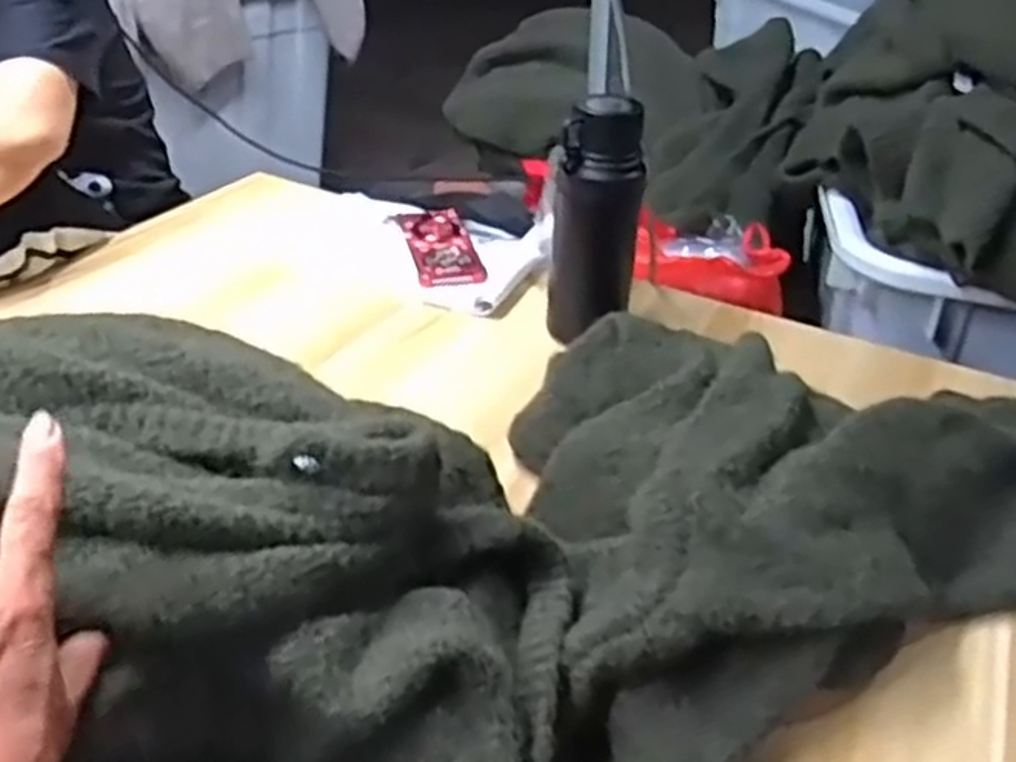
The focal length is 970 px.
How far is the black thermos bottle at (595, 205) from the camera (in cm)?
94.0
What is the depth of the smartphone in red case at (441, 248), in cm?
111.4
